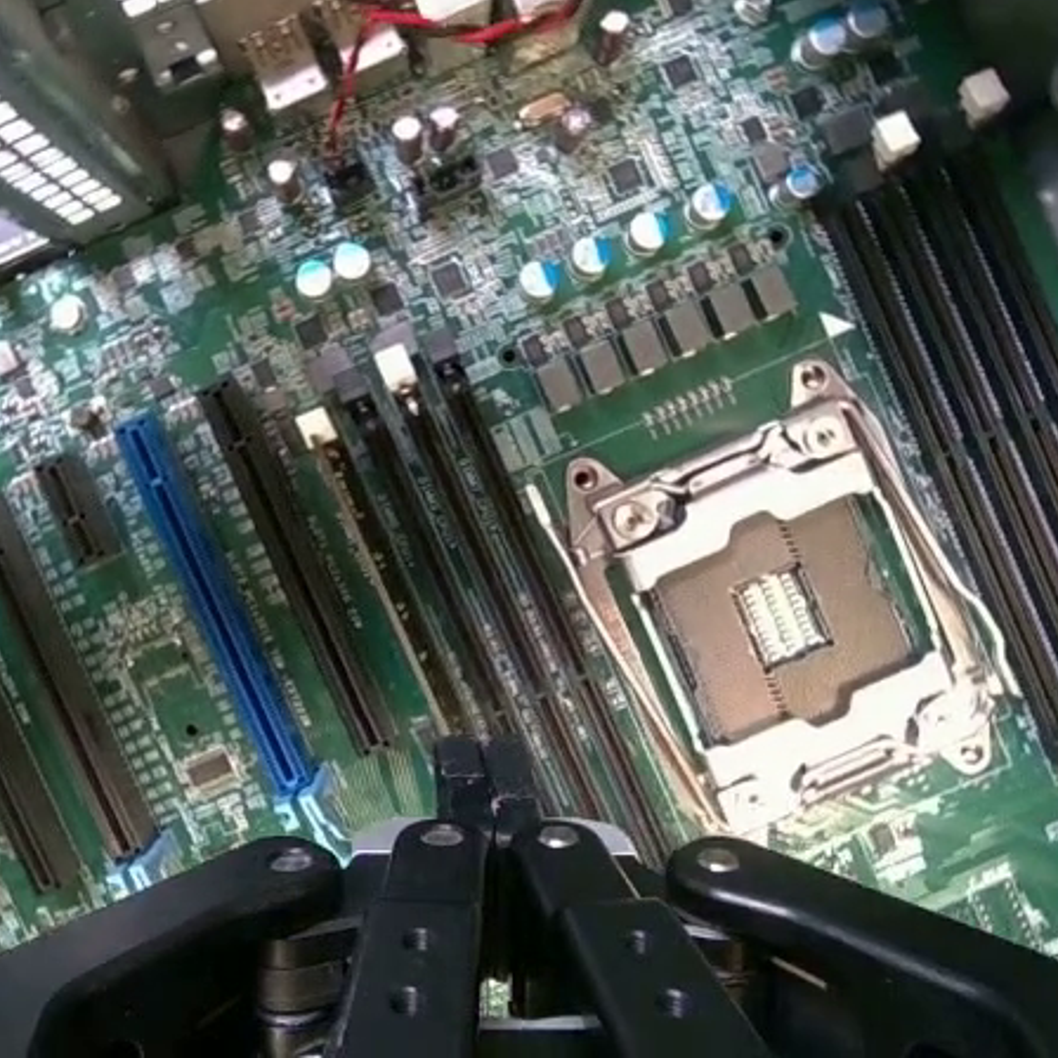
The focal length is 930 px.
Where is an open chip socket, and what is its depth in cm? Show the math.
Position in the image: (787, 619)
Edges: (709, 452), (873, 779)
Span in the image = √((873 − 709)² + (779 − 452)²) = 366 px
Physical span ≈ 8.3 cm
Distance = focal length × physical span ÷ span in the image = 930 × 8.3 ÷ 366 = 21.1 cm
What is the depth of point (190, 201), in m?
0.213
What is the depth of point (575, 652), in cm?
20.8
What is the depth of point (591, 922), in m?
0.088
